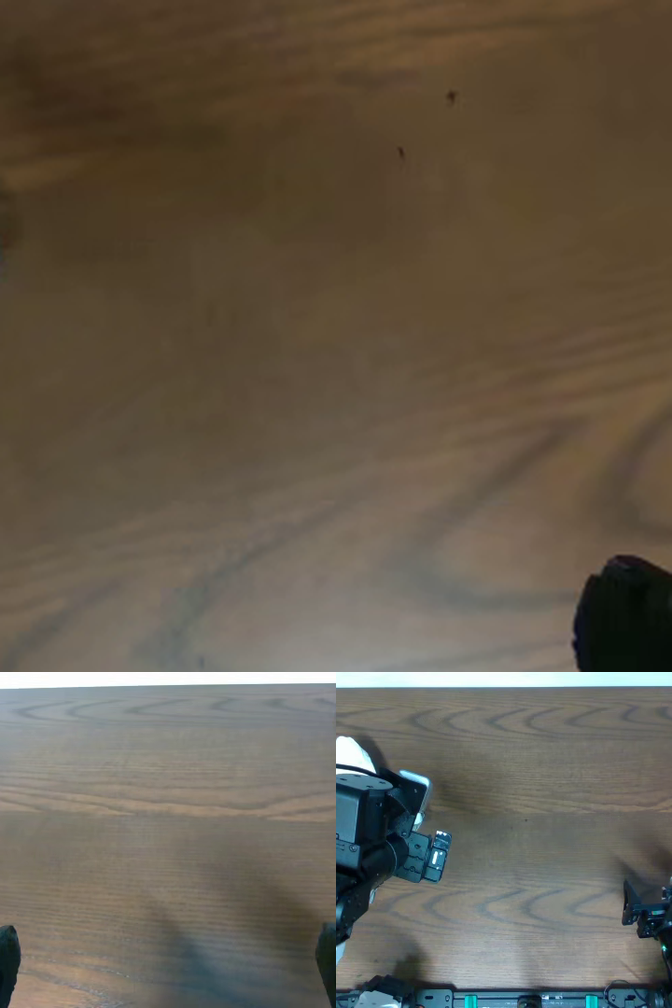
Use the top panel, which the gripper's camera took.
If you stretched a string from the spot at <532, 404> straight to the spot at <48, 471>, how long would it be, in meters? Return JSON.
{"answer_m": 0.222}
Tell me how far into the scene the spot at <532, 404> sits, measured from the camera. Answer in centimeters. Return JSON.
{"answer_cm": 42.5}
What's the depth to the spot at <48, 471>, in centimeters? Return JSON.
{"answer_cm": 39.0}
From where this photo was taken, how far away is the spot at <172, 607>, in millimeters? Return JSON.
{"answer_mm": 390}
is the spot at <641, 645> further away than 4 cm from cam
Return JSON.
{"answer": true}
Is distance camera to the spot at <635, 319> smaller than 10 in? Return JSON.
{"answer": false}
